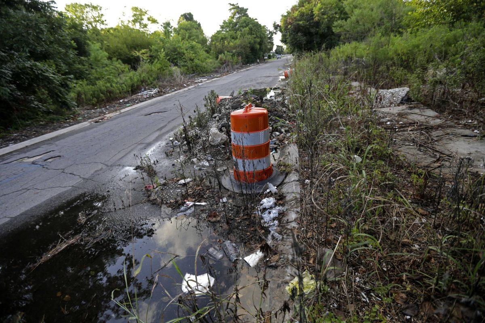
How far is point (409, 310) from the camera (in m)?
1.51
